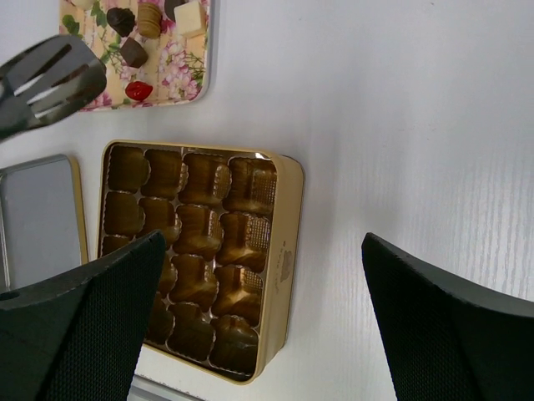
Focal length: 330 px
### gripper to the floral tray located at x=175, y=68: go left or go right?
Left.

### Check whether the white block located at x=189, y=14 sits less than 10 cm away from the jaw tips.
Nope.

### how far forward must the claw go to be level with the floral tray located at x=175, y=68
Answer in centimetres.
23.3 cm.

